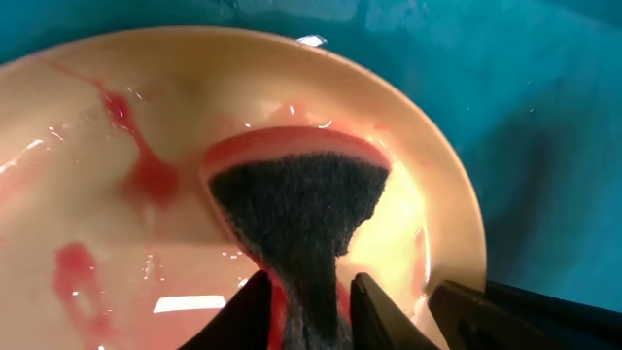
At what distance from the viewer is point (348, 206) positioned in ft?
0.264

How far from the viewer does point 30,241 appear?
93mm

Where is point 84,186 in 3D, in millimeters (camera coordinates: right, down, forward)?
(-68, 3, 94)

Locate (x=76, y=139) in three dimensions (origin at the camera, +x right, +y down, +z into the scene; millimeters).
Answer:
(-67, -10, 89)

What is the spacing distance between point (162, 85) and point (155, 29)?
0.047 ft

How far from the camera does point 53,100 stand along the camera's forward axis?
8.4 centimetres

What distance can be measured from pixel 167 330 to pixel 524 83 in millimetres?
167

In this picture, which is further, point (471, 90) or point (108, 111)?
point (471, 90)

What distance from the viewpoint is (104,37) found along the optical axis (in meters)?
0.081

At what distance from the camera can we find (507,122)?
0.424ft

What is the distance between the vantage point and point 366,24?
10.3 cm

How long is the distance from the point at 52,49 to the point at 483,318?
0.513 feet

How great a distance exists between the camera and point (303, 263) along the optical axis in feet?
0.265

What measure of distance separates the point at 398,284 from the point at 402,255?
0.014 m

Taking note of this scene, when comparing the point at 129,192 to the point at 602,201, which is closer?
the point at 129,192

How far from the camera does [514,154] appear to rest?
135 mm

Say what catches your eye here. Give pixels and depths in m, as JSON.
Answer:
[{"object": "plate", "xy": [40, 126], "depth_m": 0.085}]

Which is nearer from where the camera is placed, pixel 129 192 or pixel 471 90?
pixel 129 192
